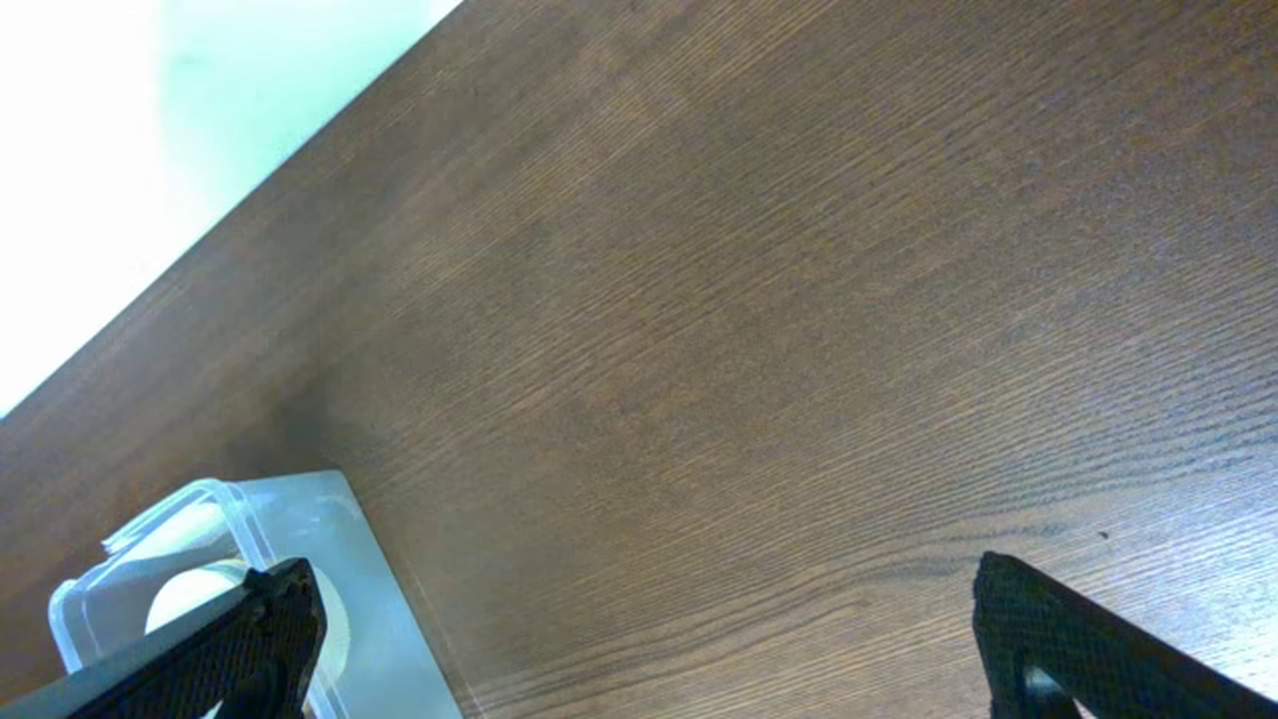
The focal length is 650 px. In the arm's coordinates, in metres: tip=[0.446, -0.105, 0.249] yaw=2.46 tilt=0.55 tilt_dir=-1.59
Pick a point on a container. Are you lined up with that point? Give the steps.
Container: pixel (260, 522)
Spot straight below the gripper: (808, 424)
Gap right in the image ≈ -0.291 m
Gap up in the image ≈ -0.061 m
Image right, in the arm's axes = (cos(yaw), sin(yaw)) = (cos(2.46), sin(2.46)) = (-0.777, 0.630)
Image up, in the arm's axes = (-sin(yaw), cos(yaw)) = (-0.630, -0.777)
Move = gap right × image right + gap up × image up = -0.291 × (-0.777, 0.630) + (-0.061) × (-0.630, -0.777) = (0.265, -0.136) m
Goal = tip + move = (0.446, -0.105) + (0.265, -0.136) = (0.711, -0.241) m
Length of the move = √(0.265² + (-0.136)²) = 0.298 m
Lined up (within 0.02 m)? 0.298 ≥ 0.02, so no
